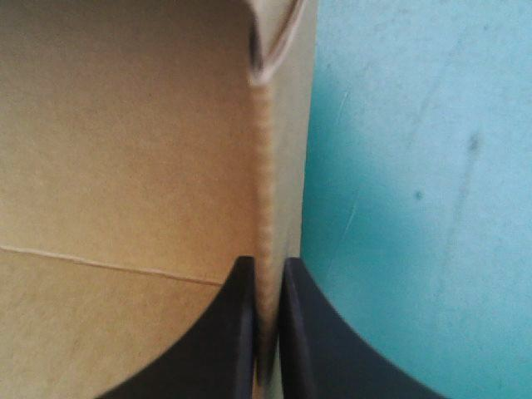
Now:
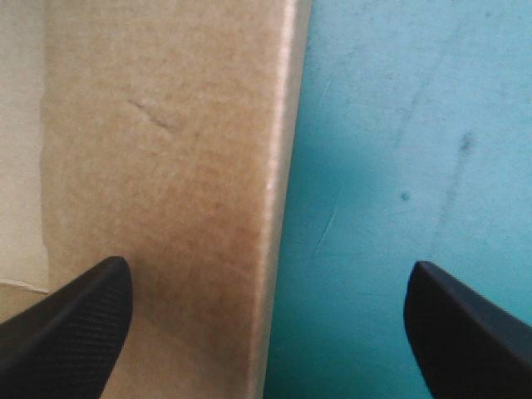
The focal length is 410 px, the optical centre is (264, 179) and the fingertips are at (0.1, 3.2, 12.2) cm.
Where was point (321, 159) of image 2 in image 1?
[341, 161]
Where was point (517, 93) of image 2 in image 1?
[518, 96]
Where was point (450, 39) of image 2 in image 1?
[452, 51]
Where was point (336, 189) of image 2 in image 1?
[355, 188]
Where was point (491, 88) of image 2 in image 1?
[494, 92]
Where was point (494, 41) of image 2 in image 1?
[493, 49]
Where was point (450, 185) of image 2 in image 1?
[462, 183]
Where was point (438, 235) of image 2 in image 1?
[453, 232]
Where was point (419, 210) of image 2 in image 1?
[433, 208]
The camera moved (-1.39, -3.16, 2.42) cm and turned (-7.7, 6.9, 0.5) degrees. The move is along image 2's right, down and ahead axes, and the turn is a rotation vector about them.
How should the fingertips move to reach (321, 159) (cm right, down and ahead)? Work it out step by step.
Same point in image 1: (341, 161)
Lens distortion: small
With the camera's turn undone = (341, 161) rotated by (7.7, -6.9, -0.5) degrees = (291, 105)
Disparity in y = 105 - 159 = -54 px
Pixels from centre = 105 - 179 = -74 px
Depth = (focal length · move down - pixels from centre · move ahead) / disparity = (410 · (-3.16) - (-74) · 2.42) / (-54) = (-1295.6 - (-179.08)) / (-54) = -1116.52 / (-54) = 20.7 cm
Right of the camera = (x - centre x) · depth / focal length = (321 - 264) · 20.7 / 410 = 2.9 cm
Down from the camera = (y - centre y) · depth / focal length = (159 - 179) · 20.7 / 410 = -1.0 cm
From the fingertips = (right, down, depth) - fingertips = (2.9, -1.0, 20.7) - (0.1, 3.2, 12.2) = (2.8, -4.2, 8.5) cm
If I closed now, would that point be between the fingertips? no
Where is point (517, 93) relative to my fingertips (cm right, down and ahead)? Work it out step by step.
Same point in image 1: (518, 96)
Lens distortion: small
With the camera's turn undone = (518, 96) rotated by (7.7, -6.9, -0.5) degrees = (461, 42)
Disparity in x = 461 - 517 = -56 px
Pixels from centre = 461 - 264 = 197 px
Depth = (focal length · move right - pixels from centre · move ahead) / disparity = (410 · (-1.39) - 197 · 2.42) / (-56) = (-569.9 - 476.74) / (-56) = -1046.64 / (-56) = 18.7 cm
Right of the camera = (x - centre x) · depth / focal length = (517 - 264) · 18.7 / 410 = 11.5 cm
Down from the camera = (y - centre y) · depth / focal length = (93 - 179) · 18.7 / 410 = -3.9 cm
From the fingertips = (right, down, depth) - fingertips = (11.5, -3.9, 18.7) - (0.1, 3.2, 12.2) = (11.4, -7.1, 6.5) cm
If I closed now, would that point be between the fingertips? no
